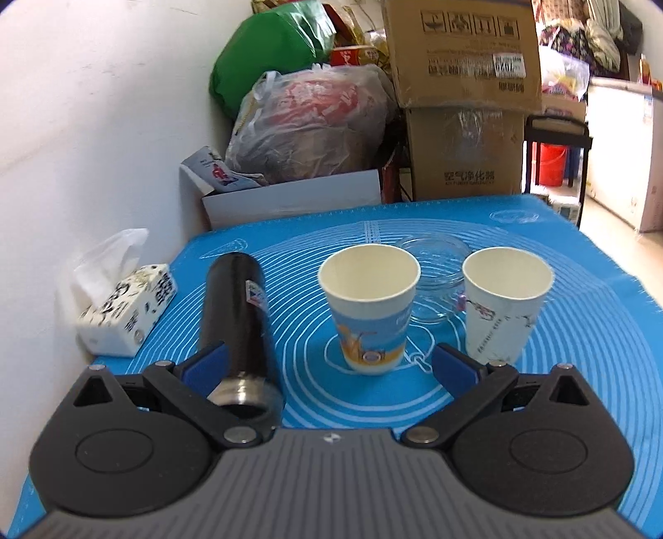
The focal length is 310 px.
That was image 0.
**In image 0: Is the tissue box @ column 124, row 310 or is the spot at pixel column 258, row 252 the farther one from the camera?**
The spot at pixel column 258, row 252 is the farther one.

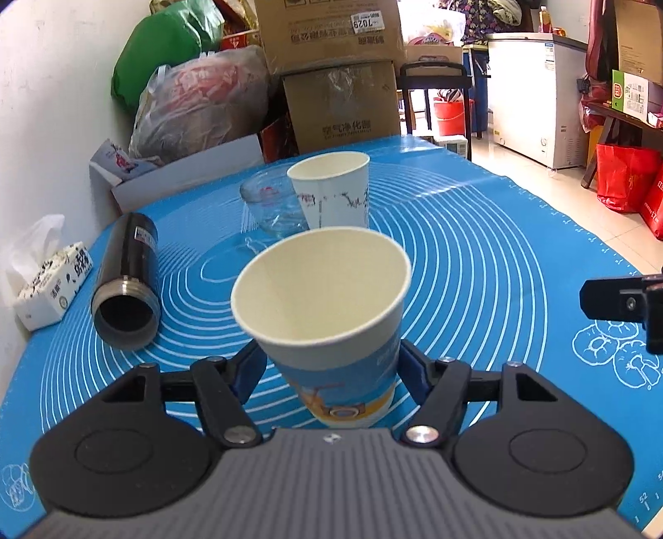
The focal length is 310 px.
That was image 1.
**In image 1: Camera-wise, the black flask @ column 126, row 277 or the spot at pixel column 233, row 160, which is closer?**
The black flask @ column 126, row 277 is the nearer one.

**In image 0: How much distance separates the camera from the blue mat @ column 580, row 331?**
Estimated at 21.7 centimeters.

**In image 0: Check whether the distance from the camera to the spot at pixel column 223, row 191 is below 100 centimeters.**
Yes

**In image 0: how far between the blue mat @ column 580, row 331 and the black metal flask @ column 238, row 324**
30.4 centimeters or so.

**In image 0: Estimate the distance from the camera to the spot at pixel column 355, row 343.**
It's 21.6 centimeters away.

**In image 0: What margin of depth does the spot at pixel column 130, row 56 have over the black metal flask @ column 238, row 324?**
It's 13.3 centimeters farther away.

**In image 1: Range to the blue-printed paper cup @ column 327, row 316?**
That's 14.4 centimeters.

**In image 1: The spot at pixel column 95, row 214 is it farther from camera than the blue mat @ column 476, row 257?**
Yes

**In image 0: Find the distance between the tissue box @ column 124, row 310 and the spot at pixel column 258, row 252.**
It comes to 23.0 centimeters.

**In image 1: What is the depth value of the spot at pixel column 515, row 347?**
It's 16.3 centimeters away.

